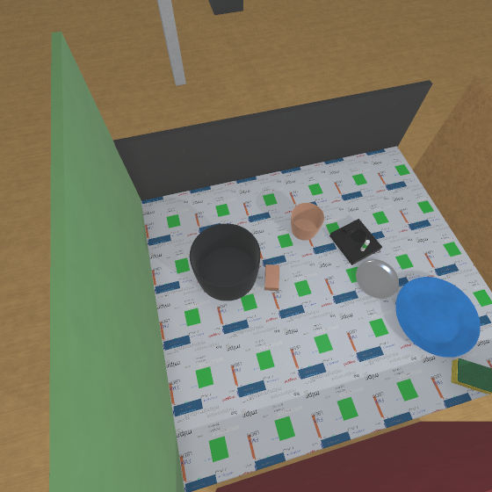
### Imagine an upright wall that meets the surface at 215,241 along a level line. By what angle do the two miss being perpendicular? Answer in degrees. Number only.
87

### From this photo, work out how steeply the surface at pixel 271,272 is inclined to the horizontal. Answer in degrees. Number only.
0

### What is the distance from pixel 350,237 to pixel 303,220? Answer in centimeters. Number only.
17

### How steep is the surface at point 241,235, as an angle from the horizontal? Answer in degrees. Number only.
89

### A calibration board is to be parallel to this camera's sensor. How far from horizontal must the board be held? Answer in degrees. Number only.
28

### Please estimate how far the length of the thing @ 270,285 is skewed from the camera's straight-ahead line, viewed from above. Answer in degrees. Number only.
3

